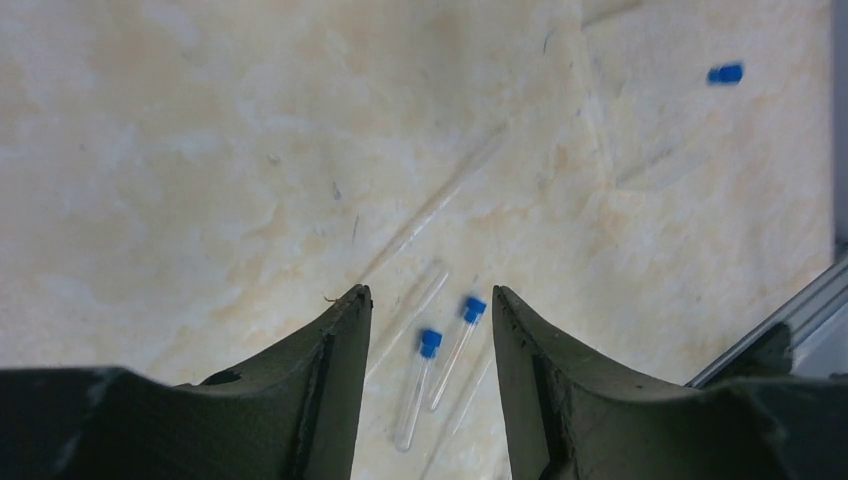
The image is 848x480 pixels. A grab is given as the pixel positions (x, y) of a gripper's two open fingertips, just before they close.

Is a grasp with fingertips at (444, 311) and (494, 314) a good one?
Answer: Yes

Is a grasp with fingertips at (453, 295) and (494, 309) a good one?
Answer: Yes

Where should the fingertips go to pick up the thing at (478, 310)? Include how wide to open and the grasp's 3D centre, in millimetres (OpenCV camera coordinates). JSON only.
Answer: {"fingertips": [[448, 335], [491, 286]], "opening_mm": 47, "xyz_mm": [28, 49, 305]}

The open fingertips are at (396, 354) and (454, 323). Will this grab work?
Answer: Yes

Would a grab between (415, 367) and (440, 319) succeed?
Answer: Yes

